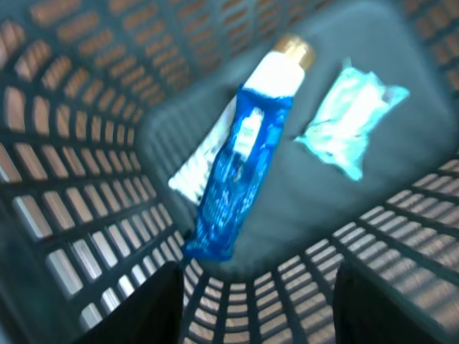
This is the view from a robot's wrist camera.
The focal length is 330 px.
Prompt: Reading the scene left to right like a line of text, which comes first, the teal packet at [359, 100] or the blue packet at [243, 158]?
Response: The blue packet.

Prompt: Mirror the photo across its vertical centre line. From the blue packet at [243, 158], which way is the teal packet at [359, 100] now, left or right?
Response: Left.

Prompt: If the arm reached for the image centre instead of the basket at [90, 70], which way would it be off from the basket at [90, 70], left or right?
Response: Right.

